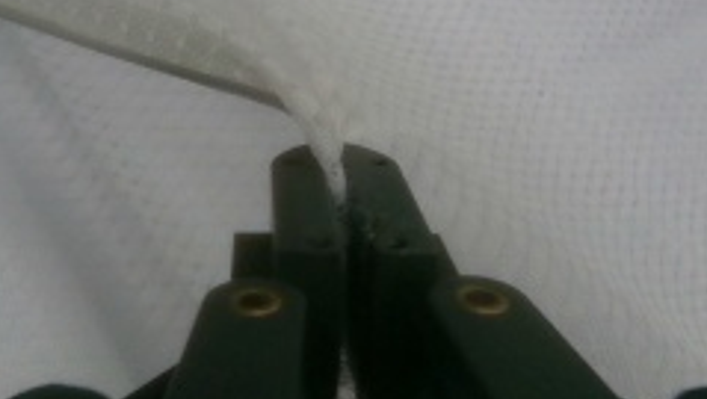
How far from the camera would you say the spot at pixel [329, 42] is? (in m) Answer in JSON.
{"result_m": 0.22}
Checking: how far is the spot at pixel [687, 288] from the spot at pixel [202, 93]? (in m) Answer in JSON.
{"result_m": 0.18}
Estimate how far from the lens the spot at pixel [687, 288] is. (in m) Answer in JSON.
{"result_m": 0.24}
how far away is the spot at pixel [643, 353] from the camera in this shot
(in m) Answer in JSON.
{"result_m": 0.22}
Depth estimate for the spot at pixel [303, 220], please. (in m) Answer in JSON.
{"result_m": 0.09}
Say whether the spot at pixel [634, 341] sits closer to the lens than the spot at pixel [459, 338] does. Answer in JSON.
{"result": false}
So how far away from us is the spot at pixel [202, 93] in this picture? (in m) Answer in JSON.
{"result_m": 0.20}
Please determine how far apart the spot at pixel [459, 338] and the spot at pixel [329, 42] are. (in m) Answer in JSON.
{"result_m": 0.17}
